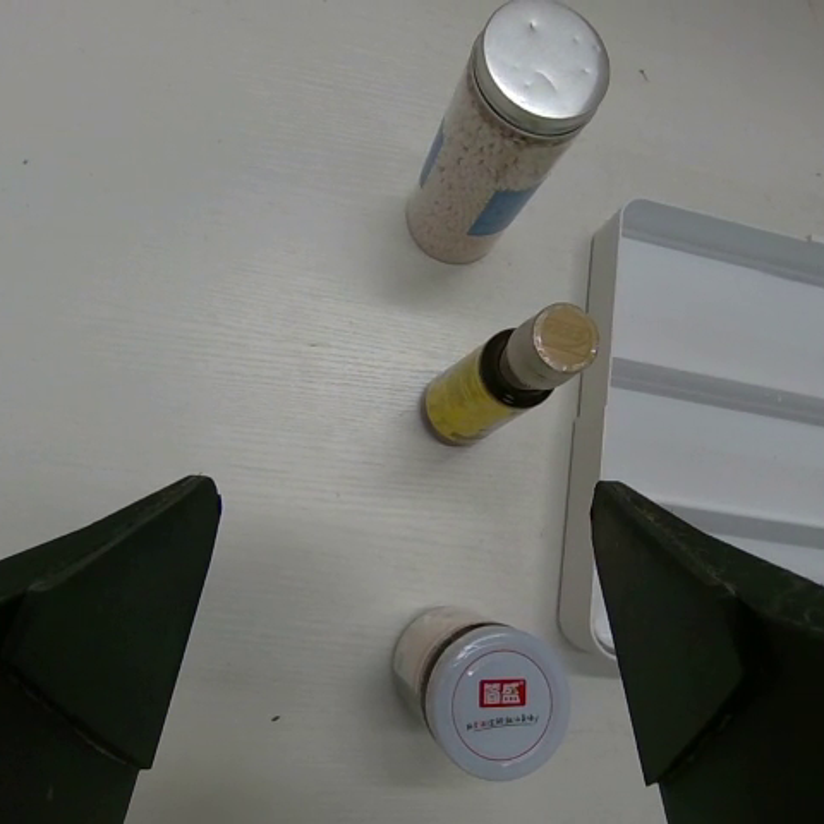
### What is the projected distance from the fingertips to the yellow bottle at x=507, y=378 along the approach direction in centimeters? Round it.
11 centimeters

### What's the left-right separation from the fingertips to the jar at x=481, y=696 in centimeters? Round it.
Right: 3 centimeters

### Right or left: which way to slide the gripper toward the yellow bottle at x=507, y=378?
Right

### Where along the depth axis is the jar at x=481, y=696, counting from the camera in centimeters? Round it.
28 centimeters

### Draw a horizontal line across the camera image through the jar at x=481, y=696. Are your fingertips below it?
No

